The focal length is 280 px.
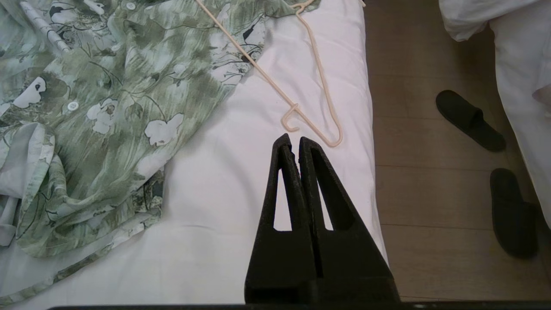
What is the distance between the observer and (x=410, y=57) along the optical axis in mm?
1185

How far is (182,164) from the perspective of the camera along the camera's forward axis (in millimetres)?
290

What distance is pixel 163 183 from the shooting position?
281mm

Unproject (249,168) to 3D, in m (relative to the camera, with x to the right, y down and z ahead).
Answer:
(-0.028, 0.013, 0.293)

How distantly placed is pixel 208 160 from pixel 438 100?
107.8 cm

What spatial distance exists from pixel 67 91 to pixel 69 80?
0.014 meters

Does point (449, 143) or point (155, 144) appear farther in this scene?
point (449, 143)

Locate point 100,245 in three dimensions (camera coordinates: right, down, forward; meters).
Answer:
(-0.163, 0.083, 0.256)

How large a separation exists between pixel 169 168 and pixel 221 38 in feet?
0.634

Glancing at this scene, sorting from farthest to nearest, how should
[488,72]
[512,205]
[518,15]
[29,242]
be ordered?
[488,72]
[512,205]
[518,15]
[29,242]

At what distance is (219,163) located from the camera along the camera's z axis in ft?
0.966

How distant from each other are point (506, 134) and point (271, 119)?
1.125 m

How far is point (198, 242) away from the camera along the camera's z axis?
0.260 m

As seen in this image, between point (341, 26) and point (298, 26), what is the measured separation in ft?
0.200

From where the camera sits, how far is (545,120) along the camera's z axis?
0.613 meters

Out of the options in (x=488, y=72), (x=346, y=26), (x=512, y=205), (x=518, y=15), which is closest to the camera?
(x=346, y=26)

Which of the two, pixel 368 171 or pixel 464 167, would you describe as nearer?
pixel 368 171

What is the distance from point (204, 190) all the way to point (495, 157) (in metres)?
1.134

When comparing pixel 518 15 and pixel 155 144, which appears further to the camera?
pixel 518 15

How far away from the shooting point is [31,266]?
24.9cm

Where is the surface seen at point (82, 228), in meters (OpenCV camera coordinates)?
(-0.182, 0.068, 0.258)

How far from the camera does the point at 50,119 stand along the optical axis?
0.318 m

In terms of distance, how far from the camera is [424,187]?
95.1 centimetres
